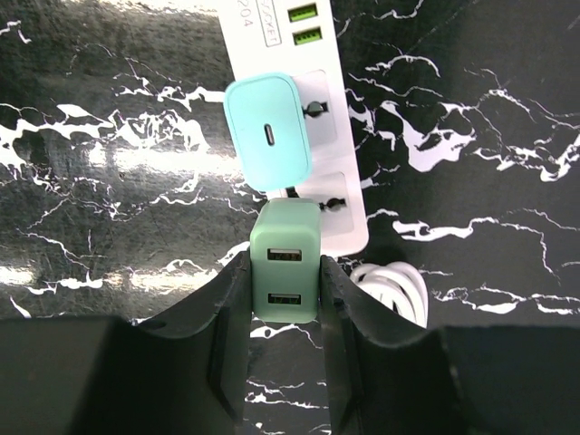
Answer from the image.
How much distance separates the camera from the white power strip at (337, 109)? -> 16.8 cm
Please estimate how far the white power strip at (337, 109) lies from the brighter green cube at (285, 267). -> 8.4 cm
Compare the depth of point (323, 48) and the brighter green cube at (285, 267). Which is farther? -> Point (323, 48)
At what distance from the camera does the teal plug at (267, 127) appear? -> 13.1 cm
How far into the scene is point (42, 311), counting from the camera? -> 24.8 cm
What distance separates point (42, 311) from the teal plug at (267, 127)? -> 22.7 cm
Q: distance between point (237, 50) and point (544, 50)? -> 16.2 cm
